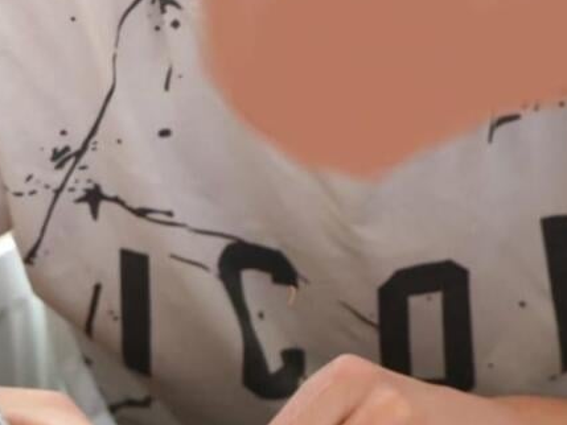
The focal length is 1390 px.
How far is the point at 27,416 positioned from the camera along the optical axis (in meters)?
0.59

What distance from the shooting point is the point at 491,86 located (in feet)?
2.10

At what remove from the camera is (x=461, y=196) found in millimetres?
747

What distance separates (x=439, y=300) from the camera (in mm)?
780

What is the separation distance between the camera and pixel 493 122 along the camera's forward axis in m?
0.72

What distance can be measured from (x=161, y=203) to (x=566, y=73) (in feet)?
0.74

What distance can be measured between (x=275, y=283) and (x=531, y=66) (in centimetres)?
22

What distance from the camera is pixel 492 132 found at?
0.73 meters

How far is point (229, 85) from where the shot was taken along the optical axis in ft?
2.35

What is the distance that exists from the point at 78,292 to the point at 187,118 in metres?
0.13

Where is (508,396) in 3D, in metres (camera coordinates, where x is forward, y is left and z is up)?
(0.73, -0.12, -0.10)

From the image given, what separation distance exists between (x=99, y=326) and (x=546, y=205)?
262mm

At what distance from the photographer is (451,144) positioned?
720mm

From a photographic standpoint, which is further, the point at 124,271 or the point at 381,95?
the point at 124,271

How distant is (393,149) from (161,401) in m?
0.26

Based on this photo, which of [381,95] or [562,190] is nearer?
[381,95]

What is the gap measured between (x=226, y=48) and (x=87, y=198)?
0.12 metres

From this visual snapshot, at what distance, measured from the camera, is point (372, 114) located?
26.1 inches

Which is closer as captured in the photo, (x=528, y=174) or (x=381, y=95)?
(x=381, y=95)

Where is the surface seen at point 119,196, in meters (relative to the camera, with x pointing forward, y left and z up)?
(0.75, 0.09, 0.01)

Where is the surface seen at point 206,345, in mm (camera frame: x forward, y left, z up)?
(802, 44, -77)
